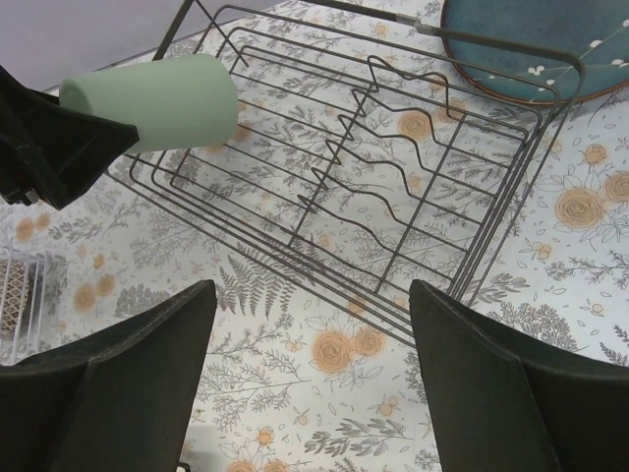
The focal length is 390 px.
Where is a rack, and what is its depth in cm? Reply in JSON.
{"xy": [298, 196], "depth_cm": 45.5}
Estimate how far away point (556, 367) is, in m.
0.07
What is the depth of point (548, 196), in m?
0.37
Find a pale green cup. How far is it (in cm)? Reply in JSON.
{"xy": [180, 100], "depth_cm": 32.7}
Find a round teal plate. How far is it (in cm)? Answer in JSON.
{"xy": [586, 29], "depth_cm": 38.2}
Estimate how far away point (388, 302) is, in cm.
40.1
